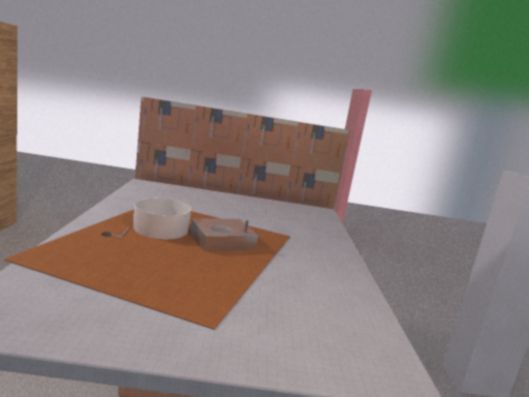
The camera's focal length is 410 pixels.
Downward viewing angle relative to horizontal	15°
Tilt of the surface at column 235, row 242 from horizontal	90°
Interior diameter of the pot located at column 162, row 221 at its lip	128 millimeters
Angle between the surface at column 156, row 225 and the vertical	2°
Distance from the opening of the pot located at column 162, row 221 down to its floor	49 millimeters
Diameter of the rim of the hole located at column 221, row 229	52 millimeters
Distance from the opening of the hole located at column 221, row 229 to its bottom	7 millimeters
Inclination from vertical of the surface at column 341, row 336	90°
